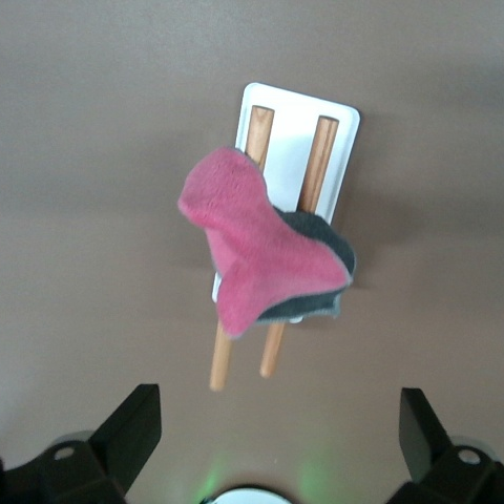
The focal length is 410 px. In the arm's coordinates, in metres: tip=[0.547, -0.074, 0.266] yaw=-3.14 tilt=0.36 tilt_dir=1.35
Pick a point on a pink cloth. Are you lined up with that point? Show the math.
Pink cloth: at (267, 263)
Where the gripper would land: (304, 275)
Error right in the image: about -0.023 m
Error up in the image: about 0.012 m
Image right, in the arm's axes = (cos(yaw), sin(yaw)) = (cos(-3.14), sin(-3.14)) = (-1.000, -0.002)
Image up, in the arm's axes = (-sin(yaw), cos(yaw)) = (0.002, -1.000)
Move = error right * image right + error up * image up = -0.023 * (-1.000, -0.002) + 0.012 * (0.002, -1.000) = (0.023, -0.012) m
Target = tip + move = (0.547, -0.074) + (0.023, -0.012) = (0.570, -0.086) m
Length of the move = sqrt(0.023^2 + (-0.012)^2) = 0.026 m
Lined up (within 0.02 m)? 0.026 >= 0.02, so no
